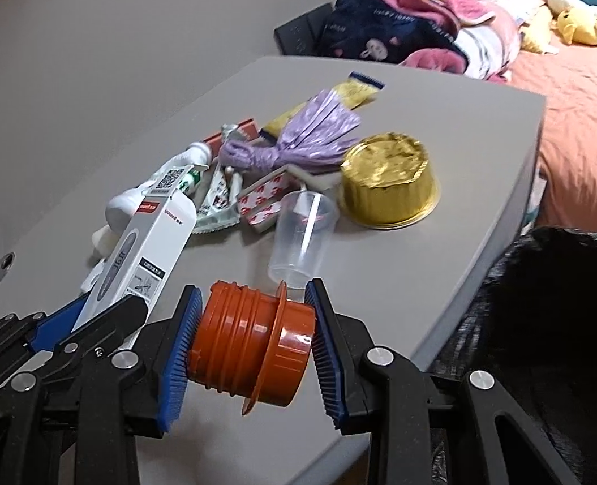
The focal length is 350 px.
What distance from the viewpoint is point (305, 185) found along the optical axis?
25.8 cm

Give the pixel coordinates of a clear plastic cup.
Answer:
[299, 235]

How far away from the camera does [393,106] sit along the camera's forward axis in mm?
348

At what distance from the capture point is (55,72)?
1.164 ft

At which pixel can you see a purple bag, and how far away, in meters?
[310,141], 0.329 meters

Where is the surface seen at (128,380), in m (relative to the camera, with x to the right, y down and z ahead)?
(-0.038, 0.033, 0.069)

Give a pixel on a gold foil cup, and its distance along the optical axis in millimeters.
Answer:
(390, 178), 237 millimeters

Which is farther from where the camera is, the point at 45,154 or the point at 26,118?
the point at 45,154

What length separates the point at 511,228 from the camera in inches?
12.65

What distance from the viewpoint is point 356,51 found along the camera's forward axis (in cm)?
56.3

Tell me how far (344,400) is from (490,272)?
285mm

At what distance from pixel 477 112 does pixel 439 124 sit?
48 millimetres

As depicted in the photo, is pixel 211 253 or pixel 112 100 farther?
pixel 112 100

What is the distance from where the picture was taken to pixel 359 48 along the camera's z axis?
55.7 cm

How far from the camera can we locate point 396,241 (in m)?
0.239

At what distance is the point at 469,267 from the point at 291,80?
38.1cm

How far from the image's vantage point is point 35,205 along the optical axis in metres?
0.419

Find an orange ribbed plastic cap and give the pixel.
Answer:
(251, 348)

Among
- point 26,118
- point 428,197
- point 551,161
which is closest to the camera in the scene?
point 428,197

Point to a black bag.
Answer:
(591,311)

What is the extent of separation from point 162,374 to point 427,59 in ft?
1.773

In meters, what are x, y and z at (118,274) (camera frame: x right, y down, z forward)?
(-0.090, 0.018, 0.159)
